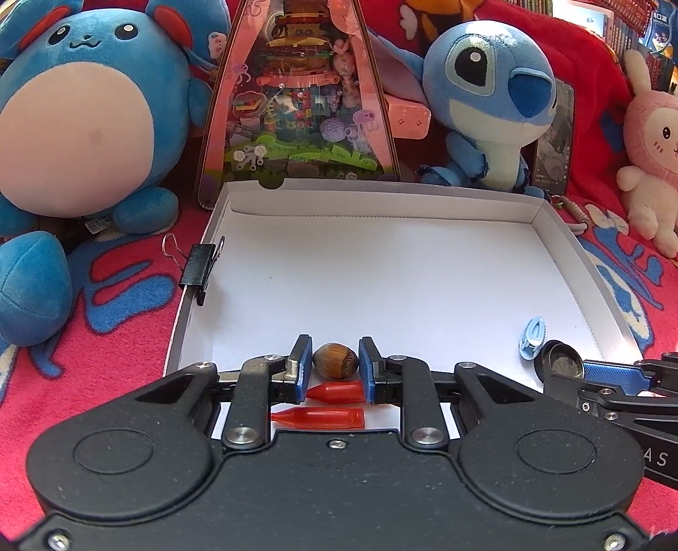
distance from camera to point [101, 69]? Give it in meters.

0.135 meters

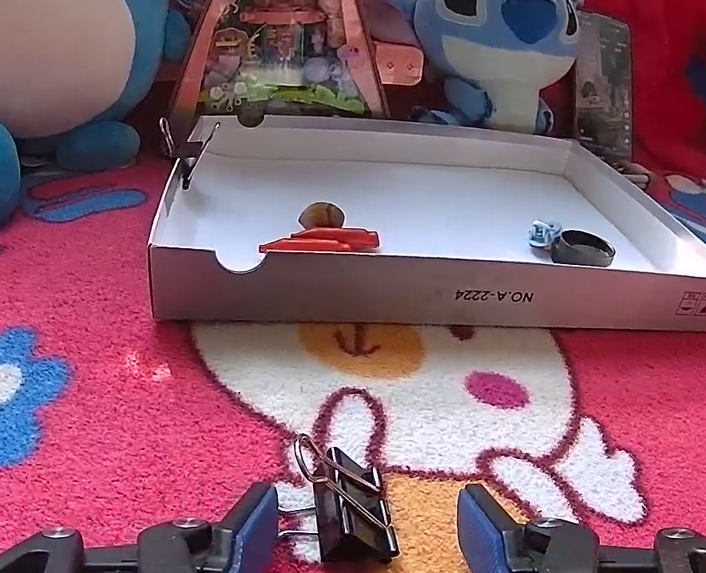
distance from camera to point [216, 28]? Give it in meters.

0.410 meters

